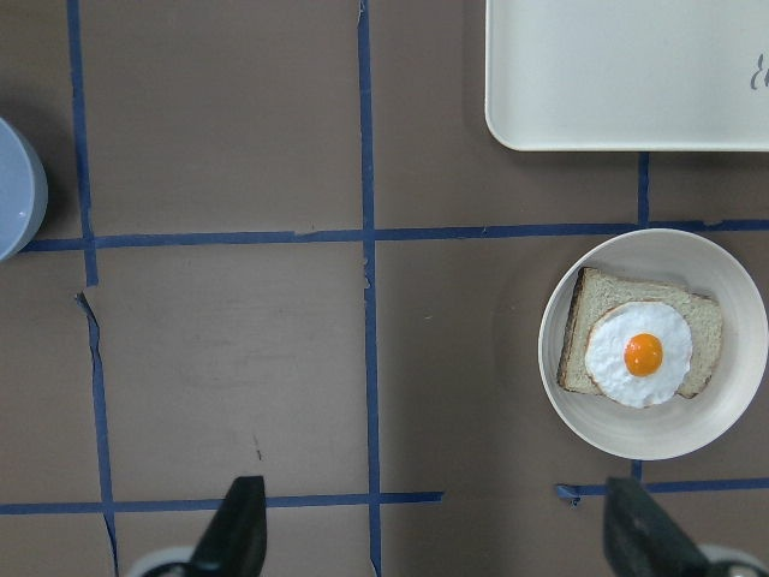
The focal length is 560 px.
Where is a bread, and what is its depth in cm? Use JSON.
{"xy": [598, 291], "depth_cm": 47.0}
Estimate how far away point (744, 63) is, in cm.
47.5
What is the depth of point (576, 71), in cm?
47.2
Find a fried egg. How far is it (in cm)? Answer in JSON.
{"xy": [639, 345], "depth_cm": 46.5}
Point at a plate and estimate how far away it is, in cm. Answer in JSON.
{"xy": [671, 429], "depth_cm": 49.3}
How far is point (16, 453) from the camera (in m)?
0.493
